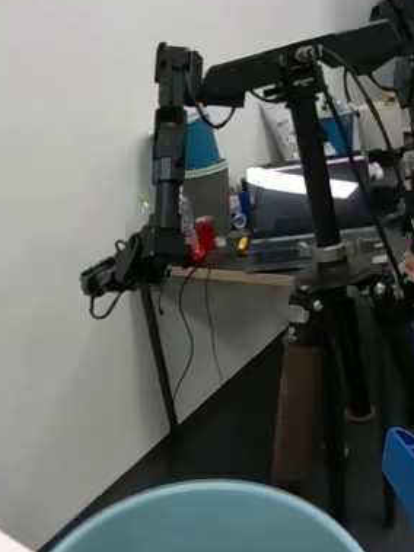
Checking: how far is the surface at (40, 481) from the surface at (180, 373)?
Somewhere around 64 cm.

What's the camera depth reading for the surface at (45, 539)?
The depth is 161 cm.

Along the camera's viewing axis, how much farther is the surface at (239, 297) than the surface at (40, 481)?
Something like 72 cm.

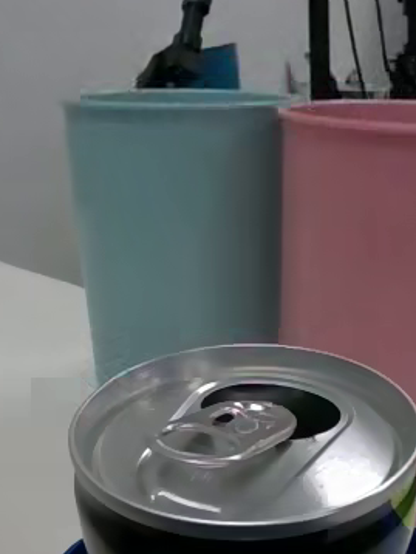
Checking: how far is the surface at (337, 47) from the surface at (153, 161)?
Somewhere around 269 cm.

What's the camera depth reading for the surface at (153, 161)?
The depth is 37 cm.

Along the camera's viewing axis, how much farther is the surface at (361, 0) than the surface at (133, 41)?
Something like 105 cm.

